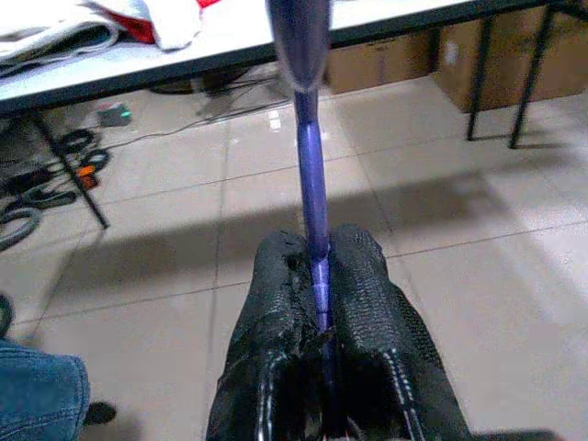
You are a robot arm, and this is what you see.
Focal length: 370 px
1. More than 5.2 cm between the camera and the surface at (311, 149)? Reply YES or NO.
YES
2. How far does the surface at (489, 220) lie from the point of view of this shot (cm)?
110.9 cm
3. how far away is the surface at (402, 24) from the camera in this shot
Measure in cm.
45.0 cm
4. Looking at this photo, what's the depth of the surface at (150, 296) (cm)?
113.6 cm
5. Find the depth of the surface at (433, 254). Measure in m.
1.033 m
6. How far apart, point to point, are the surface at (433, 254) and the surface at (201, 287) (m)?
0.677 m
